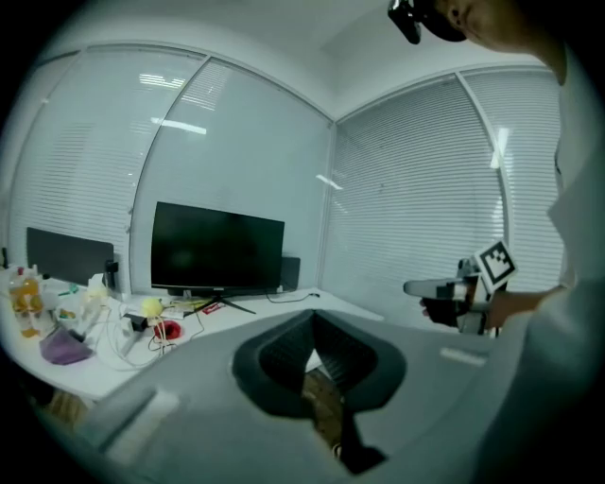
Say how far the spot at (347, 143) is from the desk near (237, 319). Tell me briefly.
Roughly 1396 millimetres in a straight line.
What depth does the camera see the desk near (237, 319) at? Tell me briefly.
I'd estimate 527 millimetres.
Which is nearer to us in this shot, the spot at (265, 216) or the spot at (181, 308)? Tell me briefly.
The closer one is the spot at (181, 308).
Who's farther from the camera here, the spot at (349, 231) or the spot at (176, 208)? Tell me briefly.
The spot at (349, 231), by depth.
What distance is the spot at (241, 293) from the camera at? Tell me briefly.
Its depth is about 759 millimetres.
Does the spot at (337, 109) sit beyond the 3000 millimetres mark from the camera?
no
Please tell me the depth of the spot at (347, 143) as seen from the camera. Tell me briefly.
Approximately 1025 millimetres.
